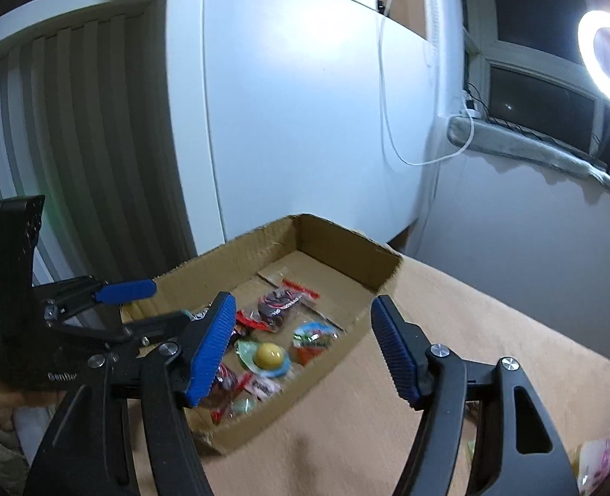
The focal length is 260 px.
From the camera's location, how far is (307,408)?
0.636ft

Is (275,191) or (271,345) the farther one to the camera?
(275,191)

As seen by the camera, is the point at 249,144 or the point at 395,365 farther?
the point at 249,144

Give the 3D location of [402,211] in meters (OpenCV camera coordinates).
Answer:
(0.259, -0.095, 0.652)

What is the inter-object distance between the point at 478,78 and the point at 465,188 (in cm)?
85.4

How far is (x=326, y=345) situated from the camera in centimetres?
23.1

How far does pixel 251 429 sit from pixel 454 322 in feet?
0.80

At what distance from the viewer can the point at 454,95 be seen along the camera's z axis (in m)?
0.64

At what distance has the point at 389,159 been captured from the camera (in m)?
0.50

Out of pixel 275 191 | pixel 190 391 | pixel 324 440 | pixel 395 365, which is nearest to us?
pixel 190 391

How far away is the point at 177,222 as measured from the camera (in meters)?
0.29

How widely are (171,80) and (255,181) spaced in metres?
0.15

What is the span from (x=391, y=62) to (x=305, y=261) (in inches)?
15.66

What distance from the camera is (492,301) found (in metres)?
0.28

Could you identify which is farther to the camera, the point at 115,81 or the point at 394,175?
the point at 394,175

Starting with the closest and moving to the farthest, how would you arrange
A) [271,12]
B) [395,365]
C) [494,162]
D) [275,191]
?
[395,365]
[271,12]
[275,191]
[494,162]

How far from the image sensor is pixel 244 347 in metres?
0.23

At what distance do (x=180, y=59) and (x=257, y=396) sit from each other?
30.2 centimetres

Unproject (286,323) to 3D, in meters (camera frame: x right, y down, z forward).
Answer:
(-0.020, 0.080, 0.270)

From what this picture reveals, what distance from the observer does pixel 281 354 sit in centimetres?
22.3

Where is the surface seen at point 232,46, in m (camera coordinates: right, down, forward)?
(-0.072, -0.201, 0.197)

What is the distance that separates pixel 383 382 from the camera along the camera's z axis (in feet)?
0.70

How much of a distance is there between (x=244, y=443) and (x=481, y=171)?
73.8 centimetres
